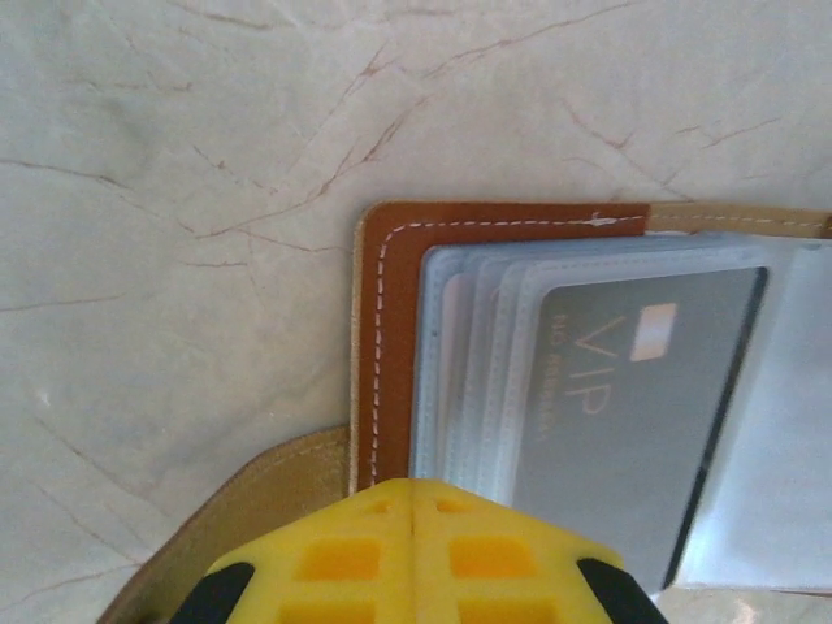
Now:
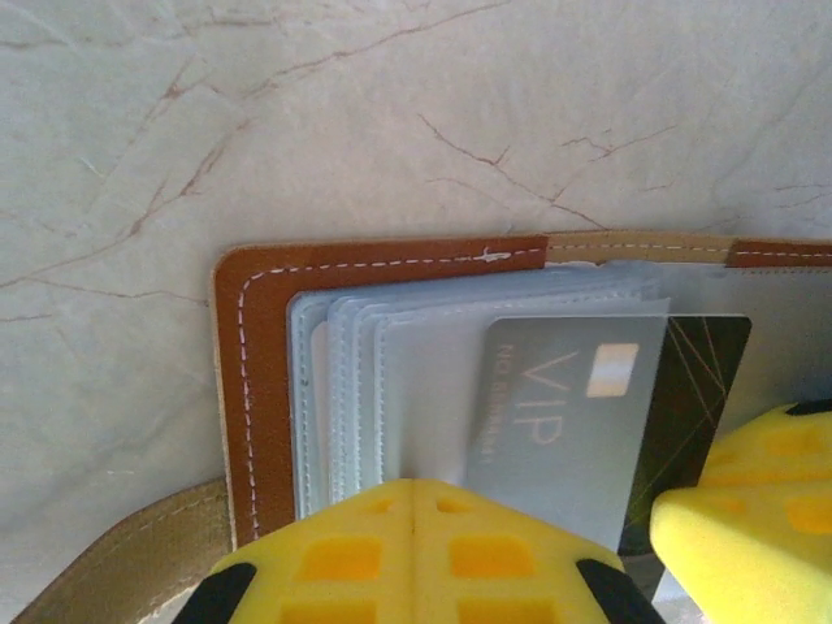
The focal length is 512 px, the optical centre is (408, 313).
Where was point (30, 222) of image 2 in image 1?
[244, 179]
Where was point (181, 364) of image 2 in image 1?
[343, 316]
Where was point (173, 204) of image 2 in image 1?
[356, 169]
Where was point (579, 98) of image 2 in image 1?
[696, 89]
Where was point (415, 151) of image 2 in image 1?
[555, 132]
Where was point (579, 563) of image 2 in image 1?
on the gripper
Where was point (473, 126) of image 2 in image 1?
[605, 112]
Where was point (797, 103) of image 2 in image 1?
out of view
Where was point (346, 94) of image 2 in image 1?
[505, 78]
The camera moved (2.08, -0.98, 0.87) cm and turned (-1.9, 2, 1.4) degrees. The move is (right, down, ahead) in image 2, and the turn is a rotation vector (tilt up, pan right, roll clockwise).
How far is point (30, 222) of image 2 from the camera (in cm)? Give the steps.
In image 1: (244, 179)
Lens distortion: small
Corrected for the turn = (244, 179) rotated by (1.9, -2, -1.4) degrees = (219, 163)
Shift in x = 219 - 30 = 189 px
Pixels from centre = 219 - 408 = -189 px
Depth = (focal length * move right - pixels from centre * move ahead) / shift = (512 * 2.08 - (-189) * 0.87) / 189 = (1064.96 - (-164.43)) / 189 = 1229.39 / 189 = 6.5 cm
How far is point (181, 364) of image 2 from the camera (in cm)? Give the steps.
In image 1: (343, 316)
Lens distortion: small
Corrected for the turn = (343, 316) rotated by (1.9, -2, -1.4) degrees = (325, 301)
Shift in x = 325 - 181 = 144 px
Pixels from centre = 325 - 408 = -83 px
Depth = (focal length * move right - pixels from centre * move ahead) / shift = (512 * 2.08 - (-83) * 0.87) / 144 = (1064.96 - (-72.21)) / 144 = 1137.17 / 144 = 7.9 cm
